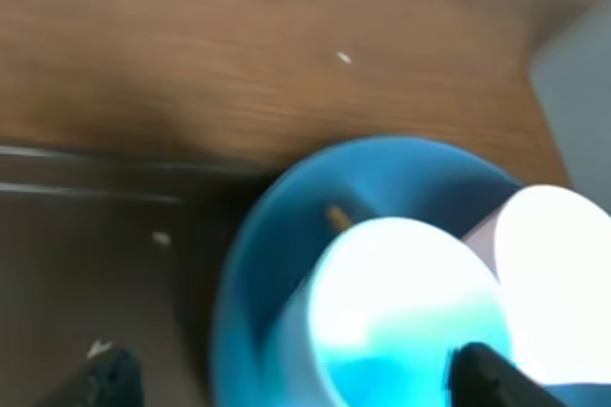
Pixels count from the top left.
How far is the light-blue cup at (391,303) beyond where the jaws currently end, along the gripper axis?
=> The gripper's remaining advance to be level with the light-blue cup at (391,303) is 4 inches.
